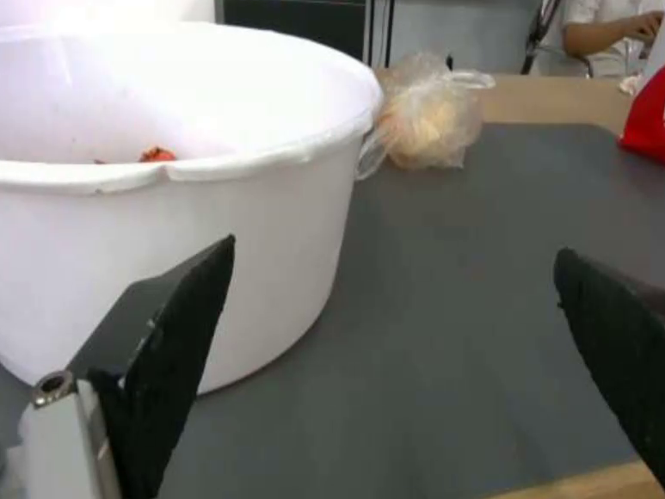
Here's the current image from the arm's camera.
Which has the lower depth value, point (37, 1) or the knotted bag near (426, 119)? knotted bag near (426, 119)
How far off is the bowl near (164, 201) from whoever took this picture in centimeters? 14.3
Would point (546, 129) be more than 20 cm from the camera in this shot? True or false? True.
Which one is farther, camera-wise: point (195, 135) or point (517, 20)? point (517, 20)
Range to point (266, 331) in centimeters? 19.9
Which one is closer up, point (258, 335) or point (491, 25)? point (258, 335)
